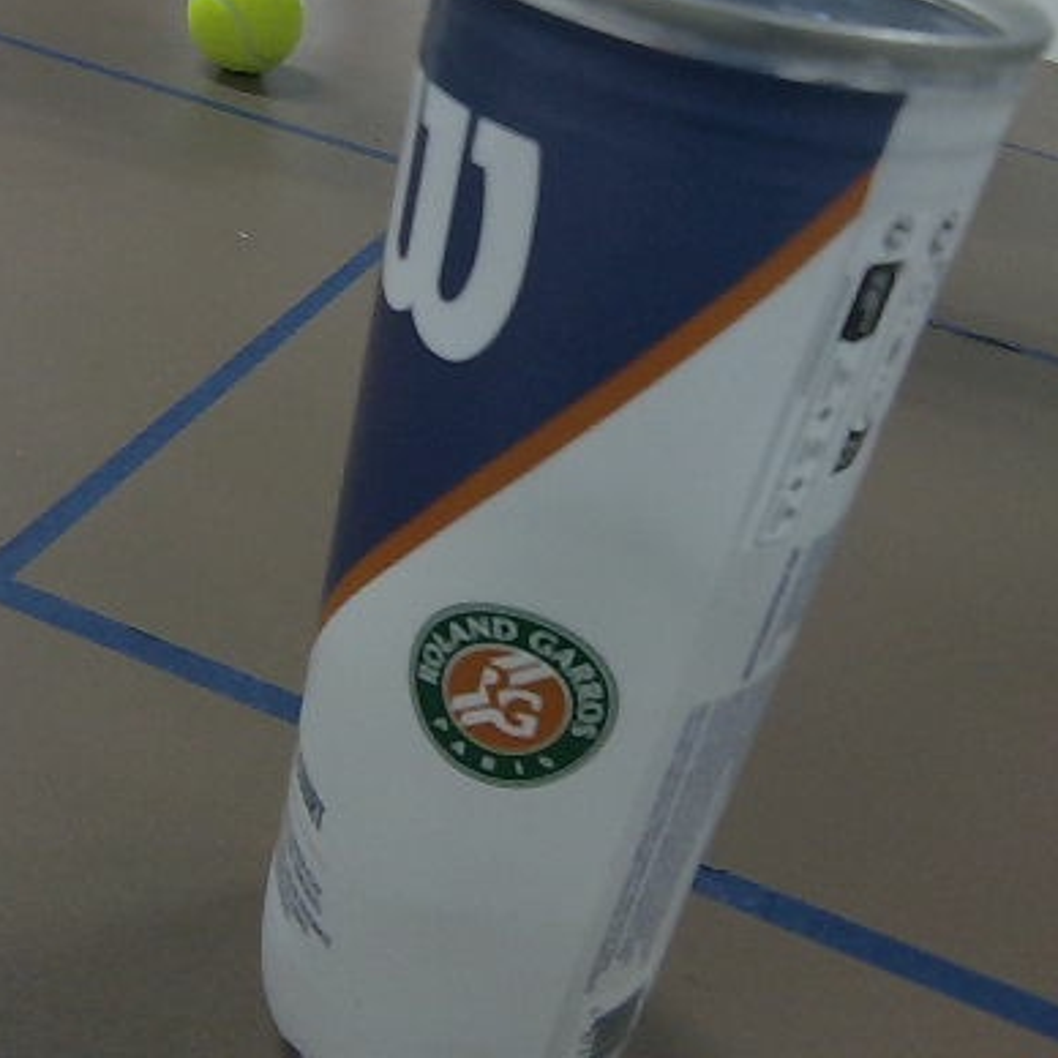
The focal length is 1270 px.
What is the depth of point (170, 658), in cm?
32.9
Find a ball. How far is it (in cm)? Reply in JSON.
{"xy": [244, 6], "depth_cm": 71.8}
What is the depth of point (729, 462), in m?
0.150
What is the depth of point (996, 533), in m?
0.462
